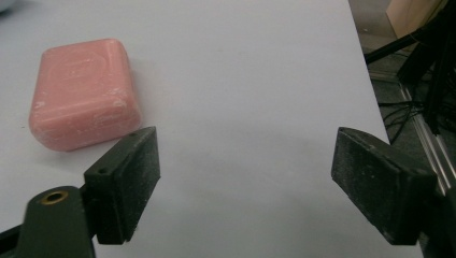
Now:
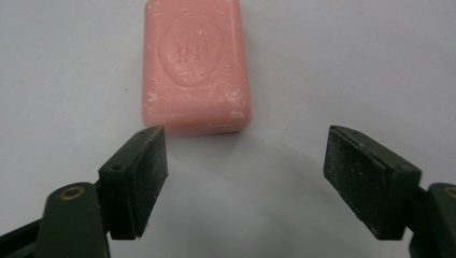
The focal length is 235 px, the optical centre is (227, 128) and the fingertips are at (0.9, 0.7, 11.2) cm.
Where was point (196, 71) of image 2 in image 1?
[82, 82]
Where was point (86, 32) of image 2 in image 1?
out of view
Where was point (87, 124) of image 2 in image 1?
out of view
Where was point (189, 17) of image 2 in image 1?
[78, 54]
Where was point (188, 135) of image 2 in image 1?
[81, 145]
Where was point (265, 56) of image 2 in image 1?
[153, 83]
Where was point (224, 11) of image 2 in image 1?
[107, 47]
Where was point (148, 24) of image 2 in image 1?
[43, 62]
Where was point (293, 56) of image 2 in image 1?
[176, 80]
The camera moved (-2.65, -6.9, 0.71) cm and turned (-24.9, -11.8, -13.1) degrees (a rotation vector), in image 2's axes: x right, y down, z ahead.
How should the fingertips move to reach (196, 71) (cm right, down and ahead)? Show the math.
Match in image 1: (82, 82)
Lens distortion: small
Without the rotation = (82, 82) rotated by (24.9, 11.8, 13.1) degrees = (146, -63)
Shift in y = -63 - 71 = -134 px
Pixels from centre = -63 - 128 = -191 px
Depth = (focal length * move down - pixels from centre * move ahead) / shift = (235 * (-6.9) - (-191) * 0.71) / (-134) = (-1621.5 - (-135.61)) / (-134) = -1485.89 / (-134) = 11.1 cm
Right of the camera = (x - centre x) * depth / focal length = (196 - 227) * 11.1 / 235 = -1.5 cm
Down from the camera = (y - centre y) * depth / focal length = (71 - 128) * 11.1 / 235 = -2.7 cm
From the fingertips = (right, down, depth) - fingertips = (-1.5, -2.7, 11.1) - (0.9, 0.7, 11.2) = (-2.4, -3.4, -0.1) cm
Between the fingers? no
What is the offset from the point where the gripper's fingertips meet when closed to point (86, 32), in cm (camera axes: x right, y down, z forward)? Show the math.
Match in image 1: out of view, so can't triangulate
Depth by eye ≈ 15.8 cm
Right of the camera = (x - centre x) * depth / focal length = (86 - 227) * 15.8 / 235 = -9.5 cm
Down from the camera = (y - centre y) * depth / focal length = (32 - 128) * 15.8 / 235 = -6.5 cm
From the fingertips = (right, down, depth) - fingertips = (-9.5, -6.5, 15.8) - (0.9, 0.7, 11.2) = (-10.4, -7.2, 4.6) cm
Between the fingers? no
